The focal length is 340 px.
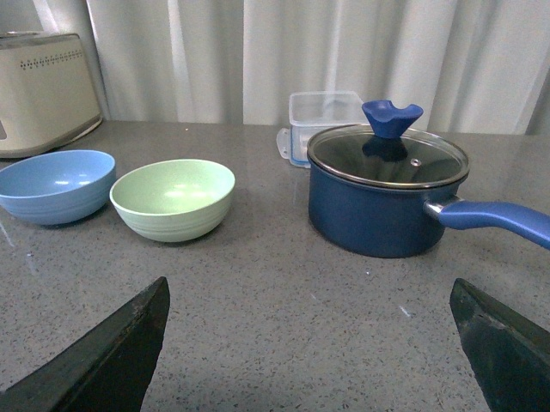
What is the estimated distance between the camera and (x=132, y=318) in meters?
0.079

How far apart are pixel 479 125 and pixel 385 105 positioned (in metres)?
0.461

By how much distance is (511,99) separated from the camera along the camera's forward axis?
67.0 cm

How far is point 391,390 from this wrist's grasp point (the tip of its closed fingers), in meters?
0.177

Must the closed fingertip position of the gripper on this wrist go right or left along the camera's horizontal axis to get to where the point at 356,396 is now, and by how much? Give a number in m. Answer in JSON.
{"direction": "right", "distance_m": 0.046}

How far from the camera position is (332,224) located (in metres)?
0.359

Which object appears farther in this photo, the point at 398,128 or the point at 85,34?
the point at 85,34

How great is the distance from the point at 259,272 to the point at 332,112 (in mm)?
480

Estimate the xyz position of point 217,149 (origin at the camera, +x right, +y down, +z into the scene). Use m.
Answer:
(-0.105, -0.110, 0.623)

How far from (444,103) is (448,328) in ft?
1.869

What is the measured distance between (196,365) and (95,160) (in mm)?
341

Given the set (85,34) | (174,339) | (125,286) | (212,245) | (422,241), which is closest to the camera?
(174,339)

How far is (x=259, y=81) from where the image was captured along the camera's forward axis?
27.43 inches

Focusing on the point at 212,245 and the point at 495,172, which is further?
the point at 495,172

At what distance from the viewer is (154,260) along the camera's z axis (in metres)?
0.351

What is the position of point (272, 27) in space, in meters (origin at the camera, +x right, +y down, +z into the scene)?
(-0.005, -0.344, 0.641)

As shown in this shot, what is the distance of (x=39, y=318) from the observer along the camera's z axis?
28.7 cm

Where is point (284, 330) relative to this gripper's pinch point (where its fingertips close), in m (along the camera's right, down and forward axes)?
(-0.001, 0.073, 0.173)

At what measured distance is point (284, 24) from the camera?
646 mm

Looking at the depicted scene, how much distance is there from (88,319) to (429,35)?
0.679m

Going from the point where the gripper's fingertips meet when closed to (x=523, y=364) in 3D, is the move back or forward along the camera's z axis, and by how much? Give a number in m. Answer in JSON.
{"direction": "back", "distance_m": 0.026}

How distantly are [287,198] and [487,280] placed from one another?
0.245m

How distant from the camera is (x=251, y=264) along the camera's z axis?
13.55 inches

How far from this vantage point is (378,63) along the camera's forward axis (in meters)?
0.672

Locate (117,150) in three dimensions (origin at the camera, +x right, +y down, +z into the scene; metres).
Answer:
(-0.289, -0.109, 0.623)

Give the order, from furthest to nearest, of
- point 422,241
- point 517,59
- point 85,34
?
point 85,34
point 517,59
point 422,241

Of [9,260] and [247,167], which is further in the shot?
[247,167]
